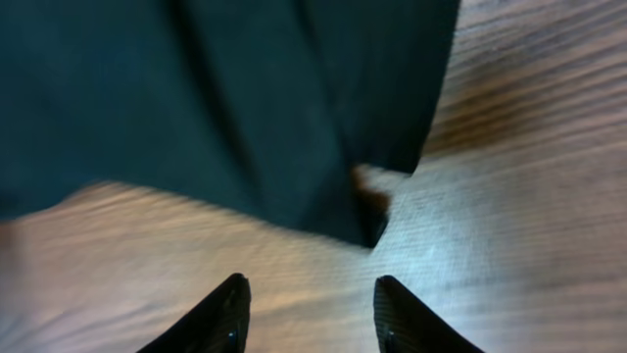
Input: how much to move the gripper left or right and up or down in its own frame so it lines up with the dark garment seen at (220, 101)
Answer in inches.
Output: Left: 1.6 in, up: 1.7 in.
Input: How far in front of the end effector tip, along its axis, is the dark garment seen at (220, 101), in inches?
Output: Approximately 2.7 in.
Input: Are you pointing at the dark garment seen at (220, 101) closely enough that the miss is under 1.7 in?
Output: no
